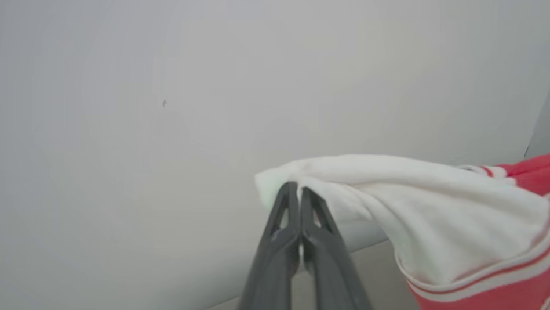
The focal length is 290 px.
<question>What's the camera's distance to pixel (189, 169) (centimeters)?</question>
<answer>43.6 centimeters.</answer>
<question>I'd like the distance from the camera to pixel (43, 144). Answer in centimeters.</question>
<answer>38.3 centimeters.</answer>
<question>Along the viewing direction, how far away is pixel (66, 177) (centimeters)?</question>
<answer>41.4 centimeters.</answer>
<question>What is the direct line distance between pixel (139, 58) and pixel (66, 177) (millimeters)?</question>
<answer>205 millimeters.</answer>
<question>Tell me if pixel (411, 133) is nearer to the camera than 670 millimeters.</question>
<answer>Yes.</answer>
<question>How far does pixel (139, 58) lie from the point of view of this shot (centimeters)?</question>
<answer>35.1 centimeters.</answer>
